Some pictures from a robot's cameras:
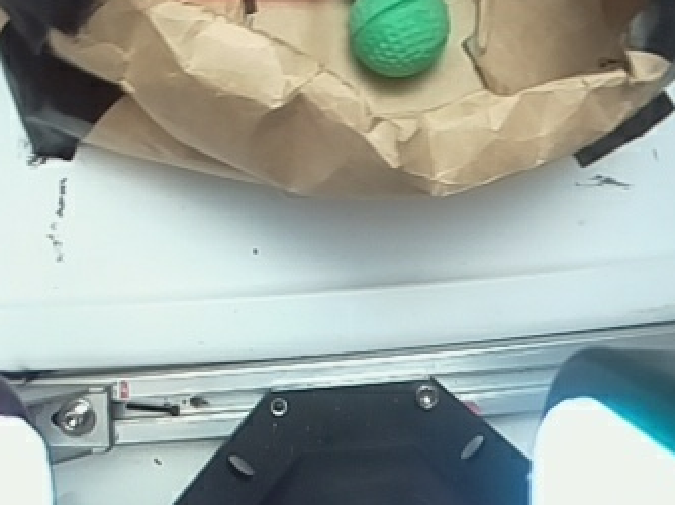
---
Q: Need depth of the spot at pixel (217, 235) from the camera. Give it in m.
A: The camera is 0.282 m from the spot at pixel (217, 235).
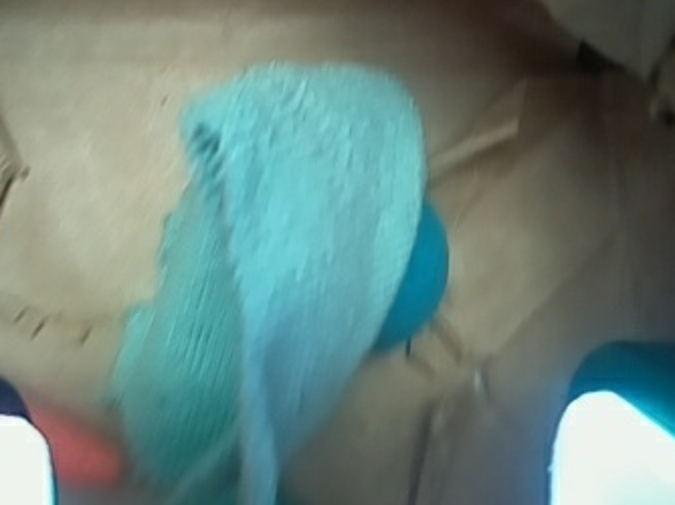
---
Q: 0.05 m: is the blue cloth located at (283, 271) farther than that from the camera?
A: Yes
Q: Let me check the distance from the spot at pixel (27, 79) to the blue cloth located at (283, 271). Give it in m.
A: That's roughly 0.107 m.
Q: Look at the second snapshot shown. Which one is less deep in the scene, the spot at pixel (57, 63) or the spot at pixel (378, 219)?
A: The nearer one is the spot at pixel (378, 219).
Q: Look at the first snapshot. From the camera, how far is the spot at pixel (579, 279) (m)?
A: Roughly 0.295 m.
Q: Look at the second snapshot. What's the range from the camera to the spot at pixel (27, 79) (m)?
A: It's 0.155 m away.
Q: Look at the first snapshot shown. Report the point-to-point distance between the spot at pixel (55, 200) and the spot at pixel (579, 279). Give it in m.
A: Estimated: 0.226 m.
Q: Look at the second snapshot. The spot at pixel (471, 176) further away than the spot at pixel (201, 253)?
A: Yes
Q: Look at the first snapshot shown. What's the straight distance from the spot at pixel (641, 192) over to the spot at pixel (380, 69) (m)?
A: 0.127 m
